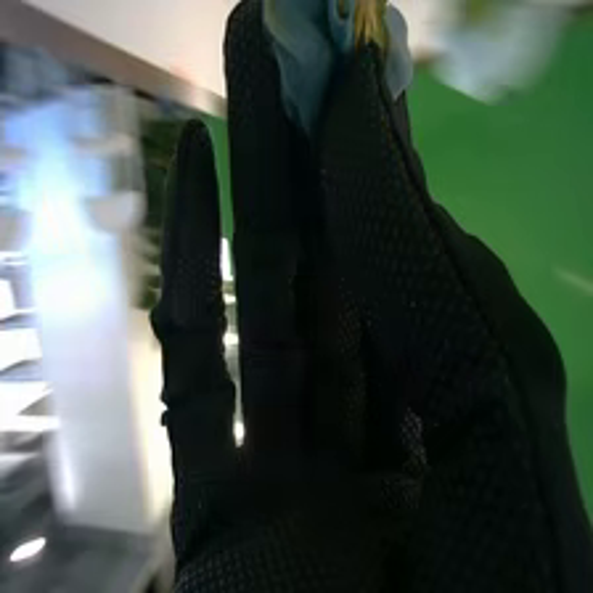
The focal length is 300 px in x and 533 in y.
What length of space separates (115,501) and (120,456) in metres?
0.271

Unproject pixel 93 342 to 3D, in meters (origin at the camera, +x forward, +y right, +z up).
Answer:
(2.543, -1.761, -0.234)

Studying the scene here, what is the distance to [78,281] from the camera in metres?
2.492

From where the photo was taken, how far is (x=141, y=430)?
8.478 ft

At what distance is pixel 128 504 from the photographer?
2.689m

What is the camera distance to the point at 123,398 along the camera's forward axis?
2573mm

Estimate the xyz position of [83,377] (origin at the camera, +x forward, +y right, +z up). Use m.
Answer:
(2.595, -1.891, -0.408)

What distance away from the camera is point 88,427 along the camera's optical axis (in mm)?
2650

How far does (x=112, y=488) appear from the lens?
269.0 centimetres

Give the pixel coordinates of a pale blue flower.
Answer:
(300, 56)

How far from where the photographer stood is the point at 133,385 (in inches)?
100.06

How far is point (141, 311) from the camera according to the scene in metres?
2.471
